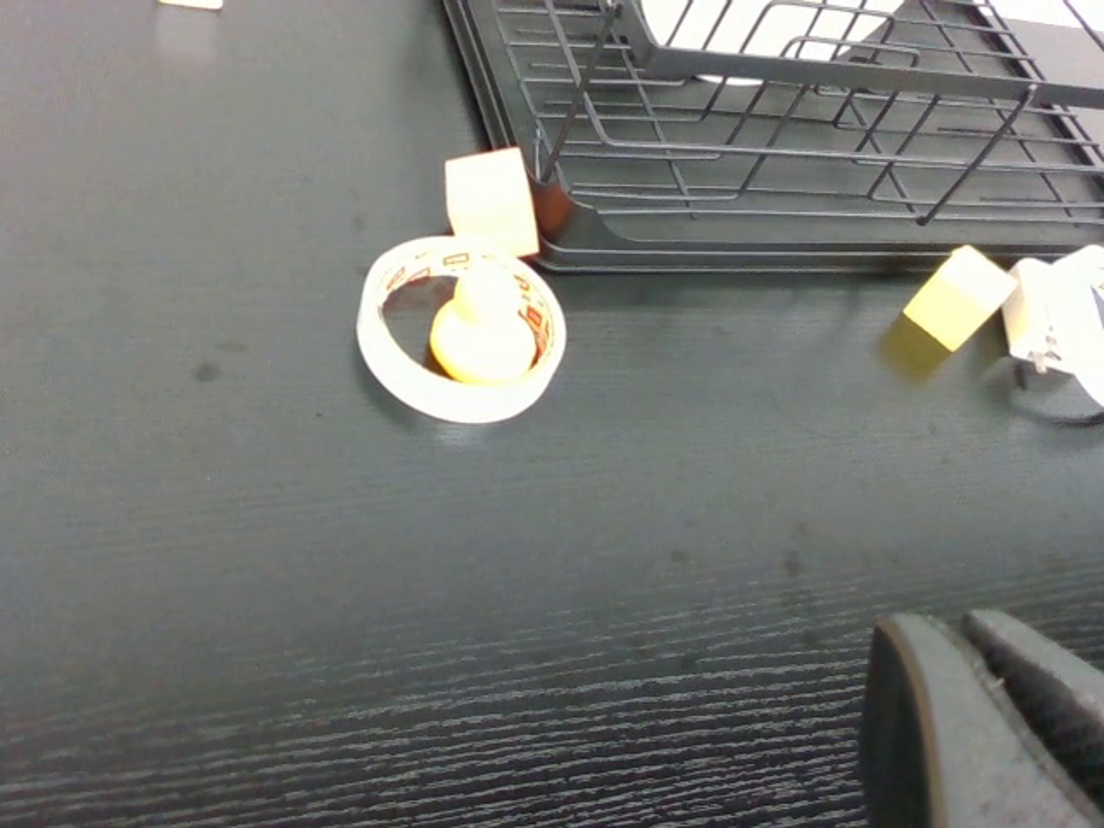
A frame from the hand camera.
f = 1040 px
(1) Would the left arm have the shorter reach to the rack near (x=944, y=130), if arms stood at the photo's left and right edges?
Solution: No
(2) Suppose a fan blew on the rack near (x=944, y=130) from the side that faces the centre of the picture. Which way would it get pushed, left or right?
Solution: Right
